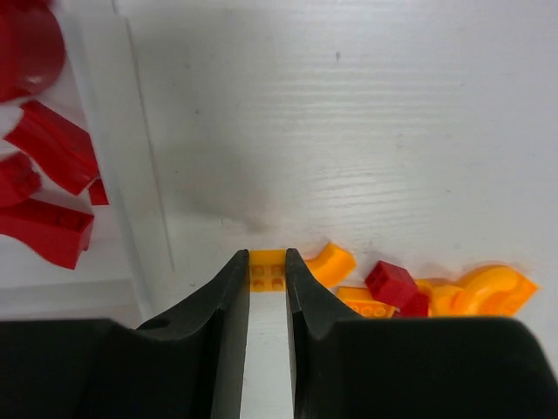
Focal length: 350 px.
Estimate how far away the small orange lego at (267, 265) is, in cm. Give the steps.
Actual span: about 1.8 cm
Edges: (267, 250), (267, 291)
Span in the image = 291 - 250 = 41 px
Depth = focal length * actual span / span in the image = 350 * 1.8 / 41 = 15.4 cm
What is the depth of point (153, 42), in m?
0.12
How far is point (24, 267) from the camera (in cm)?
16.1
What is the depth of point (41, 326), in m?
0.03
